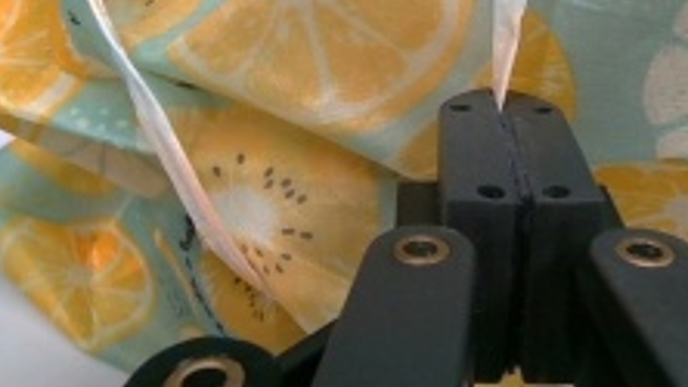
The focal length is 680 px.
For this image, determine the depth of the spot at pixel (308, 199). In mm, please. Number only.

137

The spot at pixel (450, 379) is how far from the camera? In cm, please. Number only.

5.7

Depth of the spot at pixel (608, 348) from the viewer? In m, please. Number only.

0.070

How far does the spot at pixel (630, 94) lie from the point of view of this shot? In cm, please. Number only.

11.0

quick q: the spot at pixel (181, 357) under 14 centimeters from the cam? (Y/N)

Y.

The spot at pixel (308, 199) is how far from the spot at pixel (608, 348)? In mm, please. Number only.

77

